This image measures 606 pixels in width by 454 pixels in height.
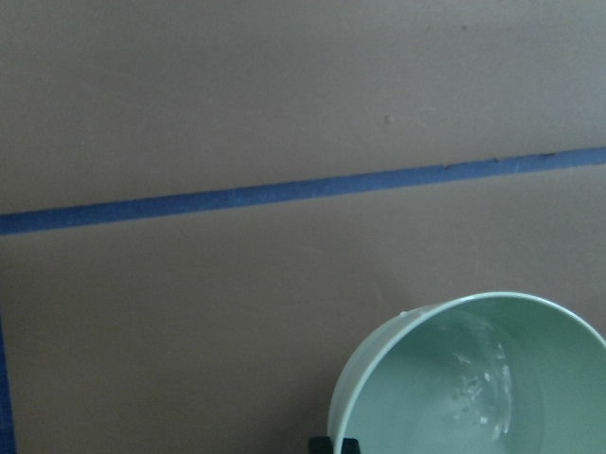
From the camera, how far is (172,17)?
22.8 cm

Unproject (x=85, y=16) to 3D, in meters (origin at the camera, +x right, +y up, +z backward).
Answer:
(-0.110, 0.108, -0.222)

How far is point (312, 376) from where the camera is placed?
0.23 m

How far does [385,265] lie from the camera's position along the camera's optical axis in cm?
23.6

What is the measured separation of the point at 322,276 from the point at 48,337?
0.447 ft

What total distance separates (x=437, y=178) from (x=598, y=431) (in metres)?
0.14

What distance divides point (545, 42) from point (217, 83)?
7.57 inches

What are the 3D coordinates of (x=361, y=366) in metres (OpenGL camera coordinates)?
(0.023, -0.056, -0.178)

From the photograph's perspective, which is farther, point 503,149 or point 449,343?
point 503,149

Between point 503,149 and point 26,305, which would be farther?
point 503,149

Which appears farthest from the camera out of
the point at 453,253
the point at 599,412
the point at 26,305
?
the point at 453,253

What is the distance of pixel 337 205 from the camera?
0.769 feet

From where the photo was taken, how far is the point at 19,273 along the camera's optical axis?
21.0cm

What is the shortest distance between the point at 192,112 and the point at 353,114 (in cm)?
8.5

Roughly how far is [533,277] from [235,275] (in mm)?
166

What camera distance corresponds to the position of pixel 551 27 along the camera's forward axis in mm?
258

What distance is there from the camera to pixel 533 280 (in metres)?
0.25

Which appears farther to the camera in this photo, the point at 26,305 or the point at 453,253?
the point at 453,253

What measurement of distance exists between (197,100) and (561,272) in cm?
22.2

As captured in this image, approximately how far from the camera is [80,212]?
21.6cm

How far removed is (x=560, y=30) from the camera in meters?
0.26

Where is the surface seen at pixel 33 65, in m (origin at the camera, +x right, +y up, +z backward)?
(-0.133, 0.081, -0.217)

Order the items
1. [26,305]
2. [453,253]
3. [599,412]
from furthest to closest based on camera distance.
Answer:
[453,253] > [26,305] > [599,412]
